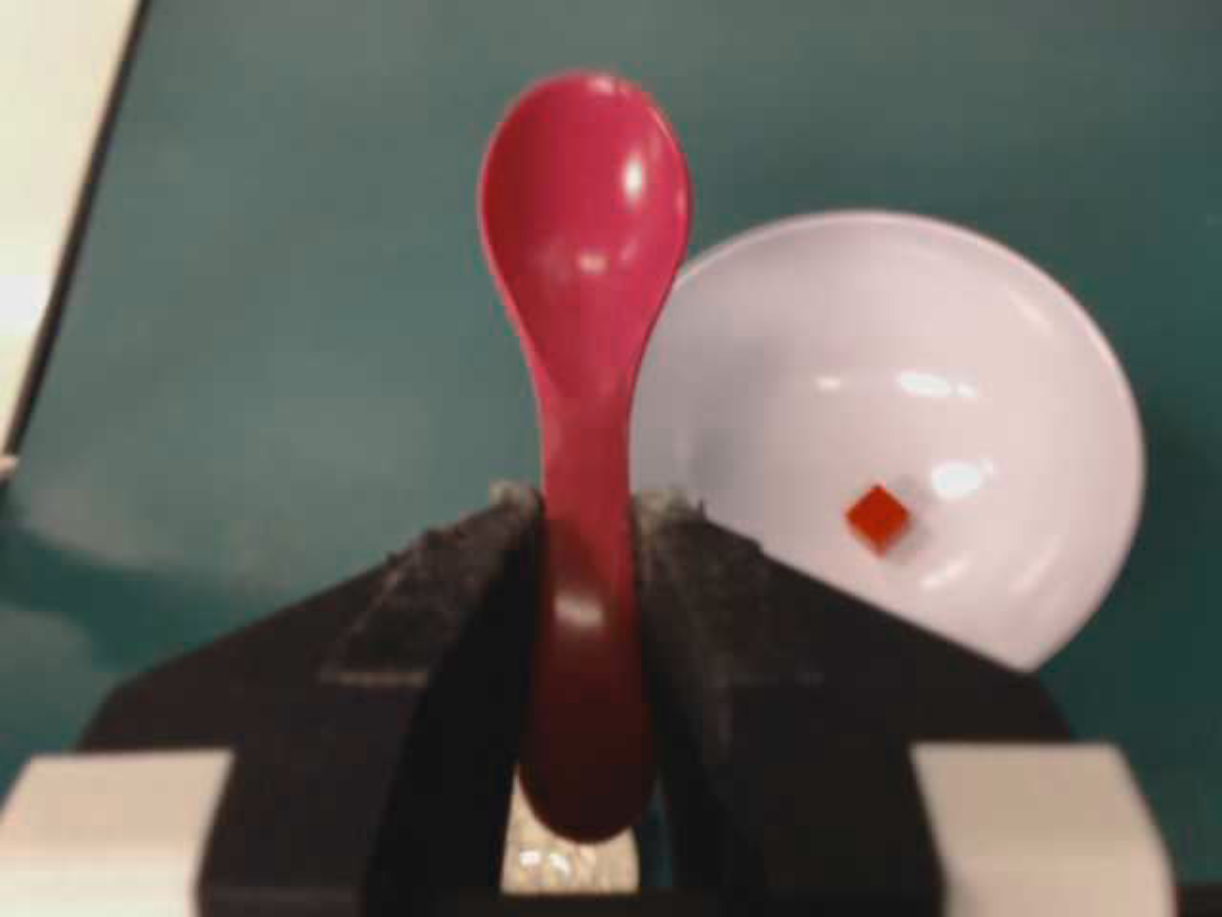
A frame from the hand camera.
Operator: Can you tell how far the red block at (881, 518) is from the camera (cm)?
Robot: 38.9 cm
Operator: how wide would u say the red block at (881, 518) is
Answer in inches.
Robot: 0.7 in
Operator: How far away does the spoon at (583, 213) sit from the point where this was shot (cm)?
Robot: 16.7 cm
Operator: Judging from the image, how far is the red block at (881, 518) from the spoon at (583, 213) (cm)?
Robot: 24.4 cm
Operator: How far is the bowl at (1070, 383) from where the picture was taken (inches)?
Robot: 13.9 in
